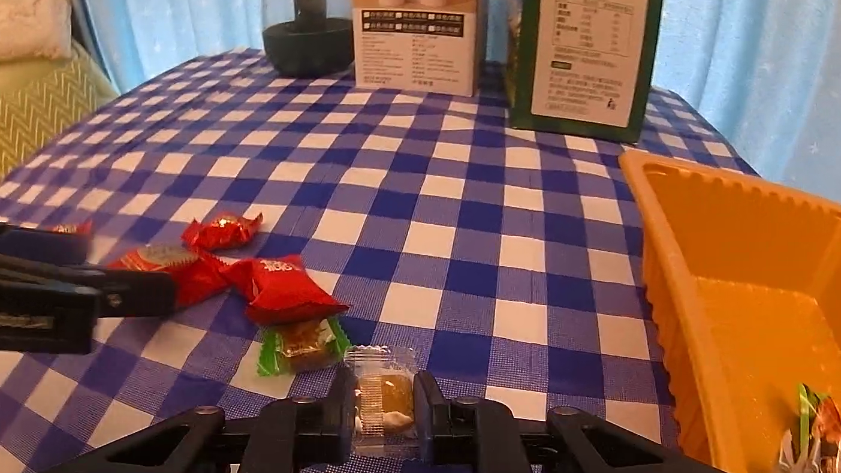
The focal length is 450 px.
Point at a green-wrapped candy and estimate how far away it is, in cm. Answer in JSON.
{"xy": [301, 342], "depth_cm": 19.5}
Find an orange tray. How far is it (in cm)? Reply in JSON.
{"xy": [745, 277], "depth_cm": 22.1}
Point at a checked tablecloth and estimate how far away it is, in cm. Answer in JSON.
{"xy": [445, 241], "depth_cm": 26.3}
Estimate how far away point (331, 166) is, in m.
0.33
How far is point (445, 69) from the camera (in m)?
0.44
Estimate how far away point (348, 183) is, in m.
0.31
